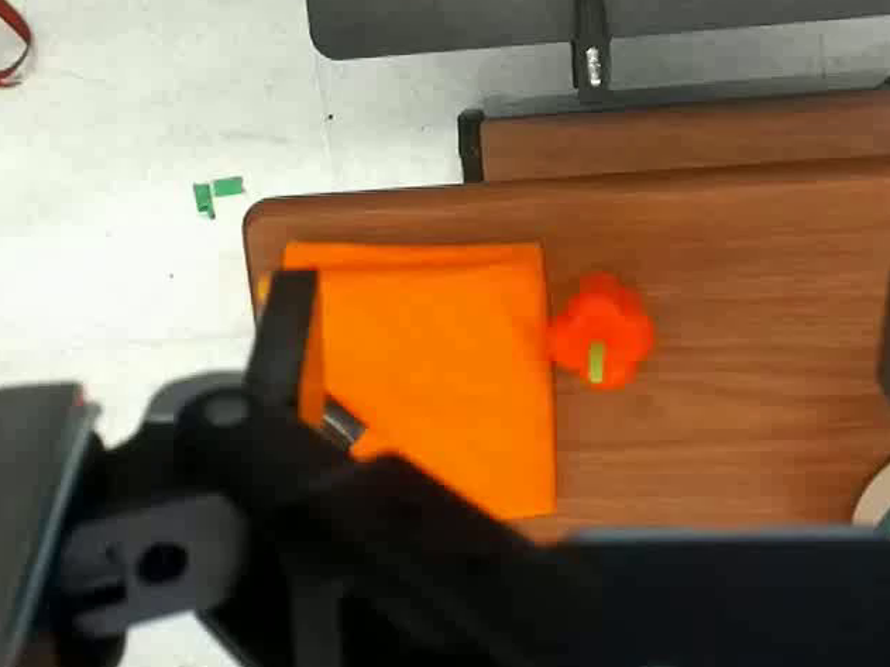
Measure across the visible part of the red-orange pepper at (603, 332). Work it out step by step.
Real size: about 4.5 cm
Edges: (566, 307), (642, 358)
Apparent size = sqrt((642 - 566)^2 + (358 - 307)^2) = 92 px
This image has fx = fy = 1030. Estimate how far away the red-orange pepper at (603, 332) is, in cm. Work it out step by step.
Distance from the camera = focal length * real size / apparent size = 1030 * 4.5 / 92 = 50.4 cm
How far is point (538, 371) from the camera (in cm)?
56.3
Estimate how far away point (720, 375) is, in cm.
56.1
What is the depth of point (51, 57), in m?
1.460
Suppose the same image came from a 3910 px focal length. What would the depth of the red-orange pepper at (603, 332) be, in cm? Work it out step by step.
Distance from the camera = focal length * real size / apparent size = 3910 * 4.5 / 92 = 191.2 cm
